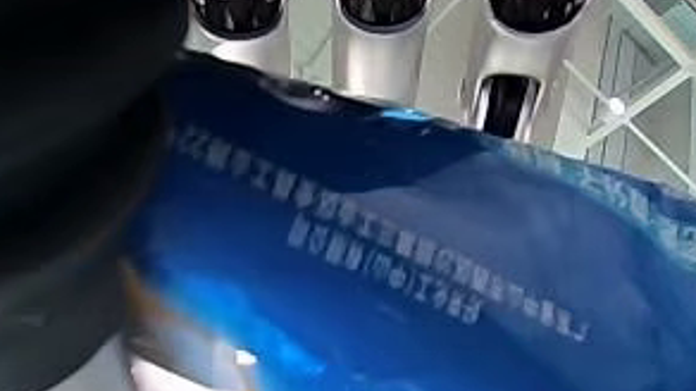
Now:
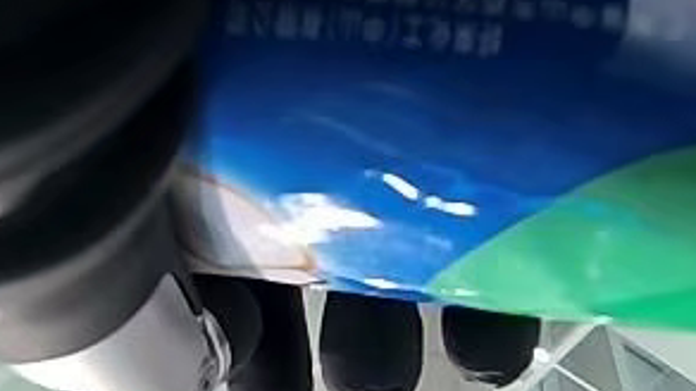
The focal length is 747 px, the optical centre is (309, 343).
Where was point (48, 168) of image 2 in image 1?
on the gripper
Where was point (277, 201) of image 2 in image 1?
moved
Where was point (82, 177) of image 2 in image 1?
on the gripper
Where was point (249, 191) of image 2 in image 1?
moved
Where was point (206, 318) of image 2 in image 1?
on the gripper
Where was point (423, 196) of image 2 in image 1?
moved
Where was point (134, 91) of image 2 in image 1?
on the gripper
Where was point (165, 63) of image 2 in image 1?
on the gripper
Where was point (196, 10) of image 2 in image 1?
on the gripper
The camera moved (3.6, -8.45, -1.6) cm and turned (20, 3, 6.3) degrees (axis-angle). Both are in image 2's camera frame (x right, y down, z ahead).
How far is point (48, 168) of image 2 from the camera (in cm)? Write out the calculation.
In image 1: it moves with the camera, so can't triangulate
Depth by eye: about 6.2 cm
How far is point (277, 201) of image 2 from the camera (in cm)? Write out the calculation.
In image 1: it moved, so can't triangulate
Depth by eye: about 8.6 cm
